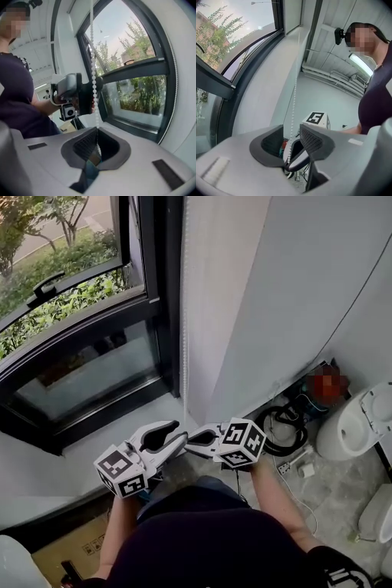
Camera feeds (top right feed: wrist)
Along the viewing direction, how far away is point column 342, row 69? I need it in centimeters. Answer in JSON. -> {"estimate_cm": 157.4}
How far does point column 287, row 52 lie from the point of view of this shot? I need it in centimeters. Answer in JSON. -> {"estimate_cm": 37.9}
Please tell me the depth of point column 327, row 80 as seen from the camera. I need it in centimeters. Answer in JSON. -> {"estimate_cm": 210.3}
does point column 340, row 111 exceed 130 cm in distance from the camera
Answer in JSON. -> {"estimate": true}
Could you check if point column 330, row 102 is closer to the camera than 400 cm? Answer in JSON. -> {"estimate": true}
